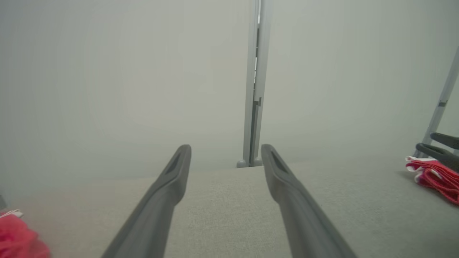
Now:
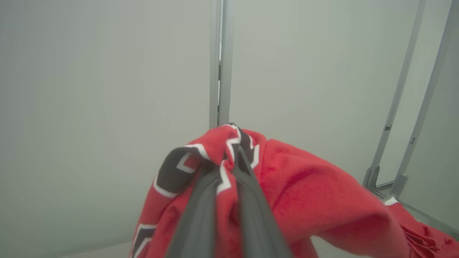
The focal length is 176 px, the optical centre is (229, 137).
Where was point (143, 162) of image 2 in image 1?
[189, 117]
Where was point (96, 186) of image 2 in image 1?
[150, 135]
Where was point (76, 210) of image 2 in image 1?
[133, 155]
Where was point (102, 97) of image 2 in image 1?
[158, 55]
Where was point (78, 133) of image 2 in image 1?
[139, 86]
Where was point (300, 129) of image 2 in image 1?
[340, 97]
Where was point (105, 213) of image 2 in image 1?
[156, 160]
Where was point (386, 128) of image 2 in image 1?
[440, 104]
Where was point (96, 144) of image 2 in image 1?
[152, 98]
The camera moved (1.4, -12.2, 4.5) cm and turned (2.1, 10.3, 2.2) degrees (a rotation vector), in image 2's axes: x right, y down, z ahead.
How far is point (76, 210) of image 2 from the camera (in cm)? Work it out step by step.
Same point in image 1: (133, 155)
Lens distortion: too large to triangulate
Depth by eye: about 52.0 cm
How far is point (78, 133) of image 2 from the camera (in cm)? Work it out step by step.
Same point in image 1: (139, 86)
Lens distortion: too large to triangulate
Depth by eye: about 46.4 cm
